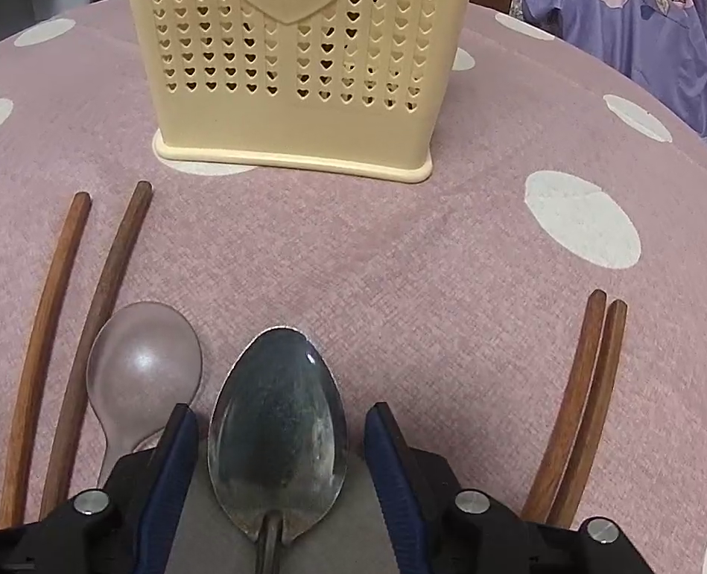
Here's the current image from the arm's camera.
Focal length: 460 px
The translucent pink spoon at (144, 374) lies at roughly 12.0 centimeters from the camera.
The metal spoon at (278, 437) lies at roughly 10.4 centimeters from the camera.
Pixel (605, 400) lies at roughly 13.7 centimeters from the camera.
